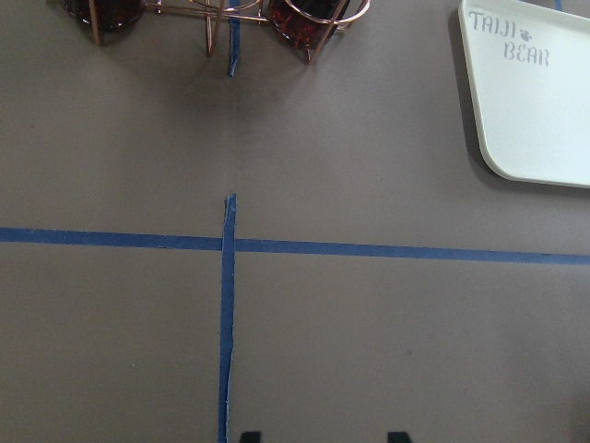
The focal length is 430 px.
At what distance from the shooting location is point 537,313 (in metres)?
0.39

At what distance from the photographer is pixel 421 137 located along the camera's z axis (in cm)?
40.6

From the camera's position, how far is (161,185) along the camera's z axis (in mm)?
324

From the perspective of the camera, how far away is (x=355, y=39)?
1.361 ft

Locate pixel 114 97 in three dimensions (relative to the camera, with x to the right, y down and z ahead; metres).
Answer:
(-0.140, -0.098, 0.332)

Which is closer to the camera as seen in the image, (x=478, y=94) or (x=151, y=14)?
(x=151, y=14)

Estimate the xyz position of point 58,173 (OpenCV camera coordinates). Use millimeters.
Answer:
(-169, -36, 306)

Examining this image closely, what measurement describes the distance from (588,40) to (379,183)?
0.36 meters

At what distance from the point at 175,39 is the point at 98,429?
300 millimetres

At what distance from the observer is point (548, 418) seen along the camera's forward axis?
36.2cm

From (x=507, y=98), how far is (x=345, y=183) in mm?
218

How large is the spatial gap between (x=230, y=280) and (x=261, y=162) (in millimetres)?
100

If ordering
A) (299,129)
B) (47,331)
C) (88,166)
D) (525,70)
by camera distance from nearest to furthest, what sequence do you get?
(47,331) < (88,166) < (299,129) < (525,70)

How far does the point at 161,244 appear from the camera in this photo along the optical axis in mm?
312

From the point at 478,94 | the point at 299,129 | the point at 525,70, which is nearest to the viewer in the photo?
the point at 299,129

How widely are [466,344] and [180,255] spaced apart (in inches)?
9.66

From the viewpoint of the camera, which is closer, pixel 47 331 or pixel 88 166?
pixel 47 331

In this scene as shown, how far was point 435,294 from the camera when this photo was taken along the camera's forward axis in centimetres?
36.4

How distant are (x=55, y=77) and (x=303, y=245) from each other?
22.8 centimetres

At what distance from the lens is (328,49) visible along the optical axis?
40.3 centimetres

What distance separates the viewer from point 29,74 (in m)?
0.32

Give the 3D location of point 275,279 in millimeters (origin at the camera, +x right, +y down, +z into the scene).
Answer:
(-16, 42, 328)

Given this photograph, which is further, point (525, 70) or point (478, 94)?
point (525, 70)
